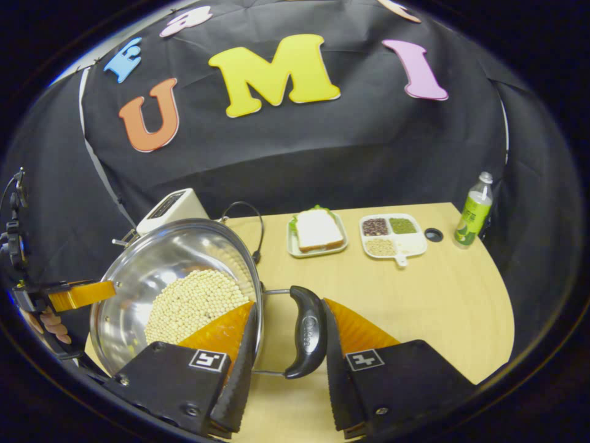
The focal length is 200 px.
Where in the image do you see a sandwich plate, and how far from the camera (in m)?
(317, 232), 0.485 m

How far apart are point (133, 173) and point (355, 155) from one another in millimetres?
900

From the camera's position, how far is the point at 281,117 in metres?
0.547

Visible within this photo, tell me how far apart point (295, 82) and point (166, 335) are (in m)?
0.733

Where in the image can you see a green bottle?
(474, 211)

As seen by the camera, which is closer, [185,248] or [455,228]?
[185,248]

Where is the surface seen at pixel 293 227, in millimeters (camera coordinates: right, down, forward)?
(-4, 18, 535)

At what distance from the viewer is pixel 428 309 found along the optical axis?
0.913ft

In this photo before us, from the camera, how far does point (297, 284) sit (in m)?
0.404

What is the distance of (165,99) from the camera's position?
1.481 ft

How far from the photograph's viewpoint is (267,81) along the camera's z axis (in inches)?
18.36

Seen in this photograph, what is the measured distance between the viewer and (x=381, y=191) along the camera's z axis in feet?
2.221

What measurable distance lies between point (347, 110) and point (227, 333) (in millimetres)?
658

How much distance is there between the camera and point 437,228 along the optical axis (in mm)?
445

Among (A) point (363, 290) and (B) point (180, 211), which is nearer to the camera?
(A) point (363, 290)

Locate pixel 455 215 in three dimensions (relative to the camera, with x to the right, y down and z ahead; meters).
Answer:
(0.500, -0.025, 0.466)

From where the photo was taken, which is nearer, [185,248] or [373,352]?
[373,352]

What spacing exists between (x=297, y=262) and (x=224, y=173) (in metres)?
0.451

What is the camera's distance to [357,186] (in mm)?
674
